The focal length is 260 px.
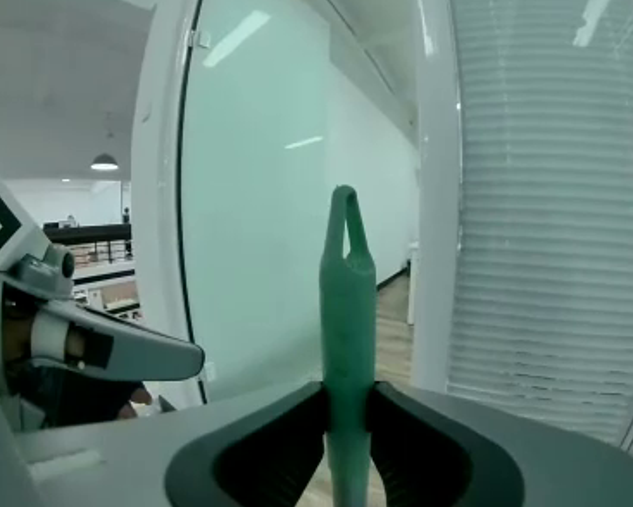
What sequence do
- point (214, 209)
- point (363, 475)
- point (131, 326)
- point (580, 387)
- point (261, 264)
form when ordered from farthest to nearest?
point (261, 264)
point (214, 209)
point (580, 387)
point (131, 326)
point (363, 475)

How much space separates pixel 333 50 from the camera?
2.65 metres

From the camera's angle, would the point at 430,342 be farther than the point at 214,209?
No

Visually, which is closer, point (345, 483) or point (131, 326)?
point (345, 483)

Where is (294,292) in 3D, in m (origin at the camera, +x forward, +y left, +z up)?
(1.468, 0.129, -0.218)

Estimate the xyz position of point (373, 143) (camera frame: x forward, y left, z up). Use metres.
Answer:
(3.475, -0.779, 1.561)

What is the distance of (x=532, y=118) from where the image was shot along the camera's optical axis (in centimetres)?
33.3

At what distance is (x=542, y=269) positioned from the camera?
35.0 cm

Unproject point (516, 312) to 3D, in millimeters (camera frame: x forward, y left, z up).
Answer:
(378, -355, -107)

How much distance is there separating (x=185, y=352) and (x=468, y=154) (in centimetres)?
49.0

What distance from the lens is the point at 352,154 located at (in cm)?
304.2

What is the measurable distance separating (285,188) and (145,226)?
701 mm

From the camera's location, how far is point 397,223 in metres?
4.32

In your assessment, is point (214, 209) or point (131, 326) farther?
point (214, 209)

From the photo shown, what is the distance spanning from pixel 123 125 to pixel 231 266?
475.8cm

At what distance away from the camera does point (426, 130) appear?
41.8 centimetres

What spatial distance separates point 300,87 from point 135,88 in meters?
3.59

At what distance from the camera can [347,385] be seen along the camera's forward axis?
0.324 ft

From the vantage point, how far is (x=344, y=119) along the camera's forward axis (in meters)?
2.85

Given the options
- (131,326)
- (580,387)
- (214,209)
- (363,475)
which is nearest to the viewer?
(363,475)

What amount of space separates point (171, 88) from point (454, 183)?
109.2 cm

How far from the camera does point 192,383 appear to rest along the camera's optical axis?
100.9 cm

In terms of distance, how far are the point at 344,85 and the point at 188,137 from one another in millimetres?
2606
